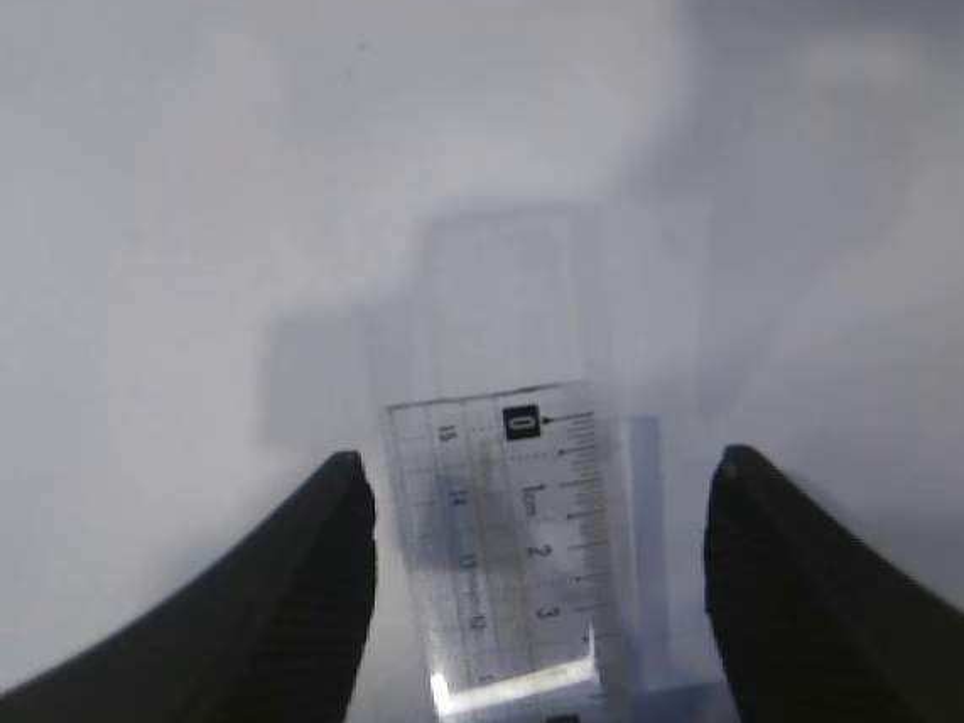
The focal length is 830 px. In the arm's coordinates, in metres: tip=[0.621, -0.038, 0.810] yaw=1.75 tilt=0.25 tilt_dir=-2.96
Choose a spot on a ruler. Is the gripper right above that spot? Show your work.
Ruler: at (507, 551)
Going straight down, the gripper lands at: (535, 472)
Gap right in the image ~ -0.004 m
Gap up in the image ~ -0.012 m
Image right, in the arm's axes = (cos(yaw), sin(yaw)) = (cos(1.75), sin(1.75)) = (-0.178, 0.984)
Image up, in the arm's axes = (-sin(yaw), cos(yaw)) = (-0.984, -0.178)
Move = gap right * image right + gap up * image up = -0.004 * (-0.178, 0.984) + (-0.012) * (-0.984, -0.178) = (0.013, -0.002) m
Goal = tip + move = (0.621, -0.038) + (0.013, -0.002) = (0.634, -0.040) m
Length of the move = sqrt(0.013**2 + (-0.002)**2) = 0.013 m
Lined up (within 0.02 m)? 0.013 < 0.02, so yes
